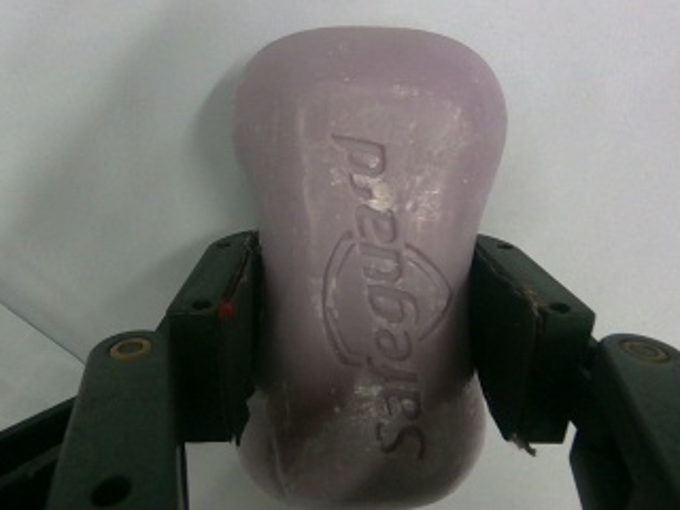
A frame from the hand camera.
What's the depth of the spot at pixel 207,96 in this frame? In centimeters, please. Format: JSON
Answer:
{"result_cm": 10.0}
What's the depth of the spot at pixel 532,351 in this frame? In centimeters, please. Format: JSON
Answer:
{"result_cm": 7.2}
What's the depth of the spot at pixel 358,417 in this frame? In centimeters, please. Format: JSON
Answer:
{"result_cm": 8.1}
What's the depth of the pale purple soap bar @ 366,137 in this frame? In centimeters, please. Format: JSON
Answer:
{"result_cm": 7.7}
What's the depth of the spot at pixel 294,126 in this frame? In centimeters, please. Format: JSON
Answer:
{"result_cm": 7.6}
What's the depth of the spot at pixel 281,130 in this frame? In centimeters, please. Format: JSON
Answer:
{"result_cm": 7.7}
